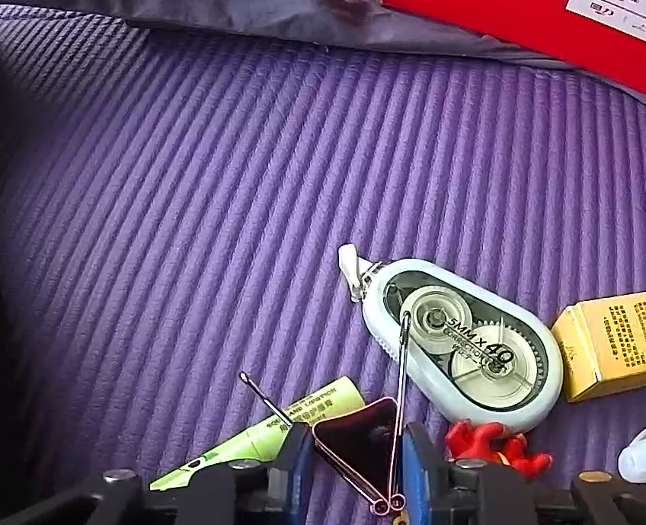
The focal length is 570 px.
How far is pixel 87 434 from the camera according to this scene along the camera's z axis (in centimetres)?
19.9

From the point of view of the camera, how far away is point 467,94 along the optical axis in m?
0.277

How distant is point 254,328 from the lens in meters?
0.219

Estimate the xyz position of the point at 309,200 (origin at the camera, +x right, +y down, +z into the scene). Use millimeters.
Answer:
(-6, -27, 247)

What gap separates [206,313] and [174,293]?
0.017 metres

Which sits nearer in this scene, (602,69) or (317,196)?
(317,196)

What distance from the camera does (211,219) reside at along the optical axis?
0.243 m

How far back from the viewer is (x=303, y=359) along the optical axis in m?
0.213

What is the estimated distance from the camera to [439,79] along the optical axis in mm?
282

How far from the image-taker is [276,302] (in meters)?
0.224

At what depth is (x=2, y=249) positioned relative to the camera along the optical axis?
0.787 feet

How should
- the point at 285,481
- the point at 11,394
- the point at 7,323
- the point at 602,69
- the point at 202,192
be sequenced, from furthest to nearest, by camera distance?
the point at 602,69 → the point at 202,192 → the point at 7,323 → the point at 11,394 → the point at 285,481

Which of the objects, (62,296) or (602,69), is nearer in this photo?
(62,296)

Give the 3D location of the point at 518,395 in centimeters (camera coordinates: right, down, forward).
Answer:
(6.8, 4.6, 18.8)

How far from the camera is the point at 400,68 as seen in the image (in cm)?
28.6

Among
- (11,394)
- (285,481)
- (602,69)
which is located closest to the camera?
(285,481)

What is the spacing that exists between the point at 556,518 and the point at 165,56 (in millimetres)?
294

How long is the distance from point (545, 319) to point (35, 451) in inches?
8.32

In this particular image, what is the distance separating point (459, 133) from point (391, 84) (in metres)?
0.045

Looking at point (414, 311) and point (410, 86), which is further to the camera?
point (410, 86)

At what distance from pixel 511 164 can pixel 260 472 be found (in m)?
0.203

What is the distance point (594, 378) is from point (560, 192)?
0.103 metres

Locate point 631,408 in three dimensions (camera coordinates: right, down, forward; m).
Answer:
(0.123, 0.057, 0.199)
